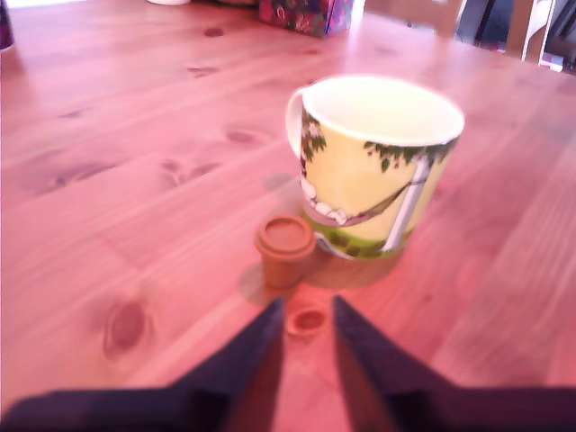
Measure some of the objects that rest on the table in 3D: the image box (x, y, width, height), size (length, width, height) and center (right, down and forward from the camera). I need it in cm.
- small terracotta pot: [255, 215, 61, 72], [2.7, 2.5, 3.1], [-0.2, 2.1, 21.0] cm

